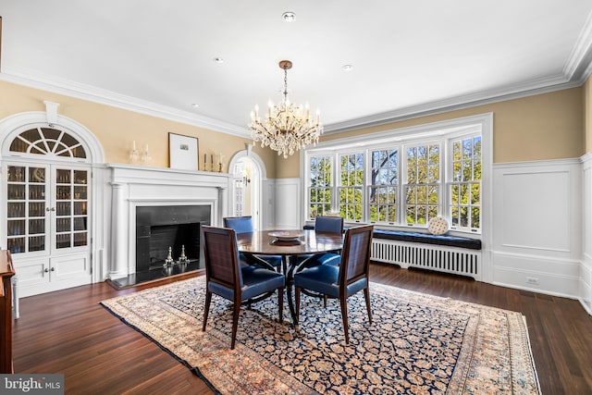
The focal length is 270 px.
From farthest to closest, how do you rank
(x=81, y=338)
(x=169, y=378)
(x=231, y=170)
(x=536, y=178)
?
1. (x=231, y=170)
2. (x=536, y=178)
3. (x=81, y=338)
4. (x=169, y=378)

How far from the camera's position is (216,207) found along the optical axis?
521cm

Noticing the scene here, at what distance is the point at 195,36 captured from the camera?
97.3 inches

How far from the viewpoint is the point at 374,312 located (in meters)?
2.86

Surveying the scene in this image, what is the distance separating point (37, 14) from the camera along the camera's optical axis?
7.18ft

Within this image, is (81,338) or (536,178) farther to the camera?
(536,178)

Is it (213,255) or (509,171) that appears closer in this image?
(213,255)

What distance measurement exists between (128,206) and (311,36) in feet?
11.5

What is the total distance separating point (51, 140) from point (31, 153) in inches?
10.2

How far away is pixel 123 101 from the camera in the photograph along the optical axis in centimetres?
398

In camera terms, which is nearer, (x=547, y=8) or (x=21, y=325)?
(x=547, y=8)

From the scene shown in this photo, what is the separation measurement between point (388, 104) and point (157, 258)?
4.67m

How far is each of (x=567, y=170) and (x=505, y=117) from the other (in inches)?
39.0

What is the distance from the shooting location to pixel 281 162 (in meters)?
6.50

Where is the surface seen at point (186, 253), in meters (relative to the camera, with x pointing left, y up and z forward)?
(2.07, -1.05, 5.05)

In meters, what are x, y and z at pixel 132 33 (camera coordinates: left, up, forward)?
(1.48, 1.49, 2.43)

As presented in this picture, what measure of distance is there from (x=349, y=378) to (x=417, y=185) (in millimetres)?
3870

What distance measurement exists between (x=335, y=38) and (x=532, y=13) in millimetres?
1574

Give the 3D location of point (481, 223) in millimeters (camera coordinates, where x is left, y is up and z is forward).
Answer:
(-2756, -385, 3980)

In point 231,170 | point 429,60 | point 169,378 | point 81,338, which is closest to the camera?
point 169,378

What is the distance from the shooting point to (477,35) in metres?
2.44

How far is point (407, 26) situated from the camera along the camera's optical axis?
2311mm

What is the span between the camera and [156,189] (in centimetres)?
434
